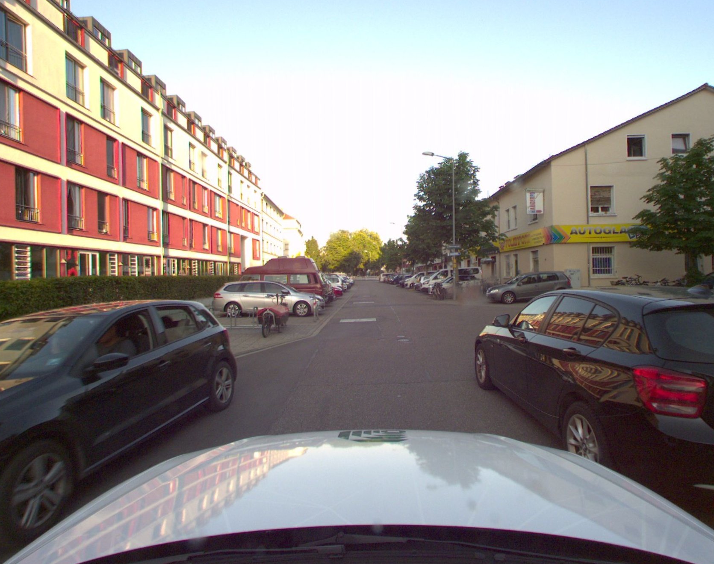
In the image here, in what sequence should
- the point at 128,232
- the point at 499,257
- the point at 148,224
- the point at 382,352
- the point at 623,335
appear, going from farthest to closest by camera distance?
the point at 499,257 → the point at 148,224 → the point at 128,232 → the point at 382,352 → the point at 623,335

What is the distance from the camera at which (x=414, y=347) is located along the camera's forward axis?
870cm

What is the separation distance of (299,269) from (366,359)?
39.7 feet

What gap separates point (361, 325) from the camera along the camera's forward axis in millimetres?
13004

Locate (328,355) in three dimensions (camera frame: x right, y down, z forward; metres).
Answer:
(-0.55, 1.40, 8.12)

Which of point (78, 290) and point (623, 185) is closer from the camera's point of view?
point (78, 290)

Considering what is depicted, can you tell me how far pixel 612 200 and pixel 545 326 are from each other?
24.3m

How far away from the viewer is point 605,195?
23.8 metres

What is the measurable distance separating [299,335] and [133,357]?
7743 mm

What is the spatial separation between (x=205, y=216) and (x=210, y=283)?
1908 cm

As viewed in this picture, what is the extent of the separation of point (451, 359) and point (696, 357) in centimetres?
501

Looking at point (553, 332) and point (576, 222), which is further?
point (576, 222)

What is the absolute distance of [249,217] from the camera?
181 ft

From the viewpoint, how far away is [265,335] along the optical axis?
11.0 metres

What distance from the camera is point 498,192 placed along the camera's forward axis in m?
32.2

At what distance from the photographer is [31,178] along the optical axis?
20136mm

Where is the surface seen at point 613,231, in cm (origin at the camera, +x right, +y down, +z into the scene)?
(1475, -287, 2337)

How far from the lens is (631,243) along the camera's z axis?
77.1 ft

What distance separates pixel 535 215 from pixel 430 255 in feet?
53.1

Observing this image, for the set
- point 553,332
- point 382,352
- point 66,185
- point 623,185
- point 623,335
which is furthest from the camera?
point 623,185

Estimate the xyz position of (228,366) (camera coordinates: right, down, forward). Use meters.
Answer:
(-1.62, 1.05, 5.29)

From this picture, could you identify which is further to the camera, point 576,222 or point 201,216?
point 201,216

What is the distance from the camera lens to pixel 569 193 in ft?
77.3
